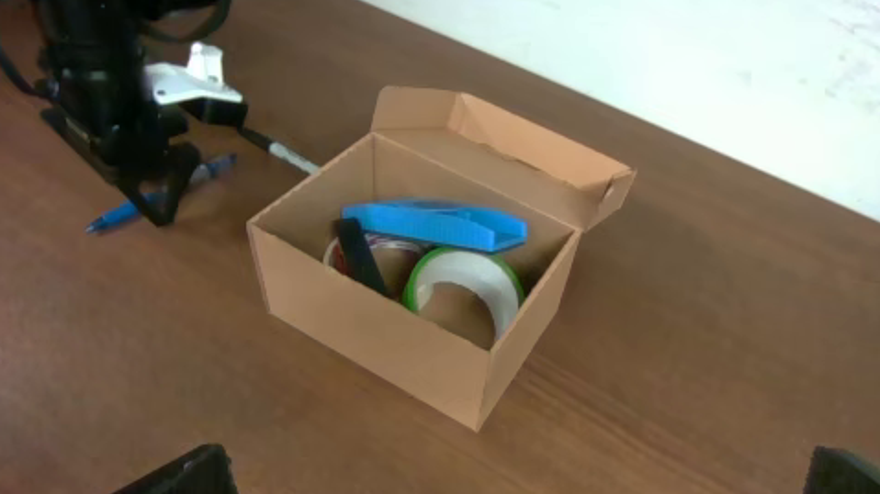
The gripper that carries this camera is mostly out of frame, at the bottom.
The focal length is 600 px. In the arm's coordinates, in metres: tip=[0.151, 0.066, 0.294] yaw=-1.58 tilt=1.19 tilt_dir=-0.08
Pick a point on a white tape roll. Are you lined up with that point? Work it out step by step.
White tape roll: pixel (476, 270)
Spot straight below the gripper: below the image
Gap right in the image ≈ 0.001 m
Gap up in the image ≈ 0.267 m
Image right, in the arm's axes = (cos(yaw), sin(yaw)) = (cos(-1.58), sin(-1.58)) = (-0.009, -1.000)
Image up, in the arm's axes = (-sin(yaw), cos(yaw)) = (1.000, -0.009)
Move = gap right · image right + gap up · image up = 0.001 · (-0.009, -1.000) + 0.267 · (1.000, -0.009) = (0.267, -0.003) m
New position = tip + move = (0.151, 0.066) + (0.267, -0.003) = (0.418, 0.063) m
Length of the move = √(0.267² + (-0.003)²) = 0.267 m
Lined up (within 0.02 m)? 0.267 ≥ 0.02, so no
